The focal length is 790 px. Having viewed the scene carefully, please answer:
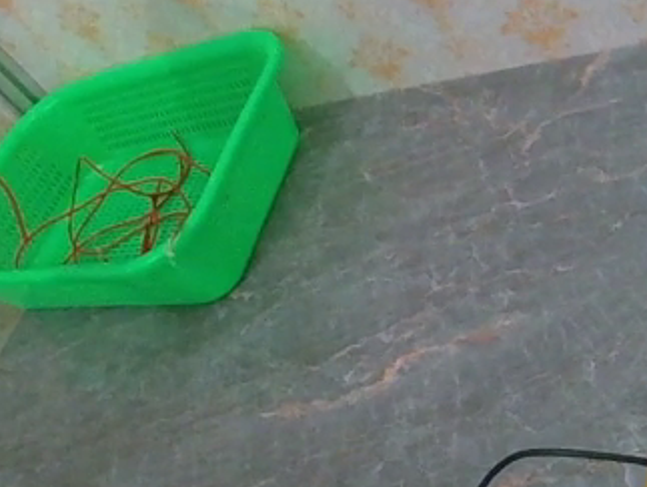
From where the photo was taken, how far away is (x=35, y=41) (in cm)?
81.4

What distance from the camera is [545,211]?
1.716 feet

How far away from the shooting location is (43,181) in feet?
2.791

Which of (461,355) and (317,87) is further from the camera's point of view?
(317,87)

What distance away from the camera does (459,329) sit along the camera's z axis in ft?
1.647

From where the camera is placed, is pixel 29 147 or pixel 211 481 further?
pixel 29 147

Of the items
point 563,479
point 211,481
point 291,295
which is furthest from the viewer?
point 291,295

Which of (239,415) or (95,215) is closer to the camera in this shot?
(239,415)

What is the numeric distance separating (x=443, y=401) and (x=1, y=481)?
39.0 centimetres

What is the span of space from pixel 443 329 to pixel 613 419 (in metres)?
0.124

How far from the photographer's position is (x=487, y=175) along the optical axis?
0.572m

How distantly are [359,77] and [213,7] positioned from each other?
145 mm

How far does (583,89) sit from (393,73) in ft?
0.572

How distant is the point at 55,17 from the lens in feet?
2.524

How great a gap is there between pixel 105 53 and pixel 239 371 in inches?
15.48

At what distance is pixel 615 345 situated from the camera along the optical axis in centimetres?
44.0

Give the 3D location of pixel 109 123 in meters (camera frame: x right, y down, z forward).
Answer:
(-0.234, -0.132, 0.846)

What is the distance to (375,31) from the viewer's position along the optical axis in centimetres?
65.2

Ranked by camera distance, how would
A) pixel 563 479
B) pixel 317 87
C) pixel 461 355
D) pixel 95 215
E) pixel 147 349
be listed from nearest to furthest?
pixel 563 479 < pixel 461 355 < pixel 147 349 < pixel 317 87 < pixel 95 215

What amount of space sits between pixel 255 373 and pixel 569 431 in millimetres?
233

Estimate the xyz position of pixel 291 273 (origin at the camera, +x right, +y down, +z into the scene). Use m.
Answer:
(-0.025, 0.023, 0.618)

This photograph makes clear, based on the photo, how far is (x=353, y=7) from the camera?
0.637 m

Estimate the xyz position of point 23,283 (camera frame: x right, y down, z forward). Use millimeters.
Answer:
(-244, 32, 633)
